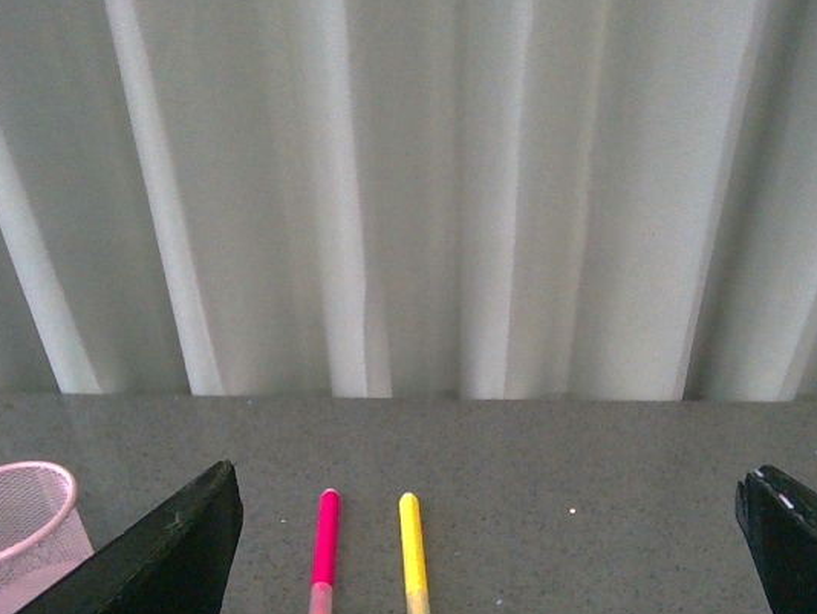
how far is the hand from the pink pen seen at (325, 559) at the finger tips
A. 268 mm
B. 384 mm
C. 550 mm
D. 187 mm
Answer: B. 384 mm
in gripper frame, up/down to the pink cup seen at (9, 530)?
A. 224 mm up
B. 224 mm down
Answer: B. 224 mm down
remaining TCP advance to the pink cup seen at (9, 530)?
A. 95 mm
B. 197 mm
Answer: B. 197 mm
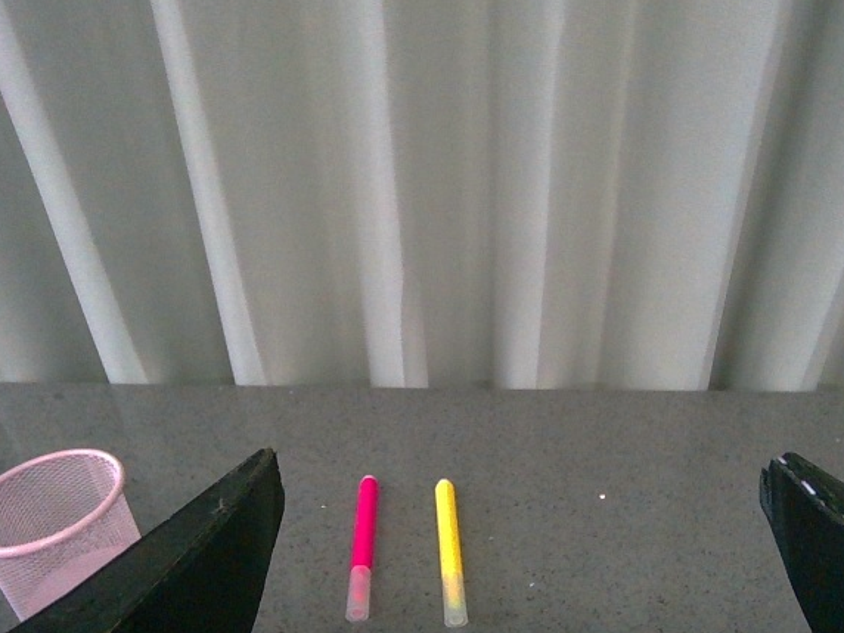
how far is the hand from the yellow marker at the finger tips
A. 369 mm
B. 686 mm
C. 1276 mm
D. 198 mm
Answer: A. 369 mm
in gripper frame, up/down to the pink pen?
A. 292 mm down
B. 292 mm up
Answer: A. 292 mm down
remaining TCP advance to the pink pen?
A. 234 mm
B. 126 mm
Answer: A. 234 mm
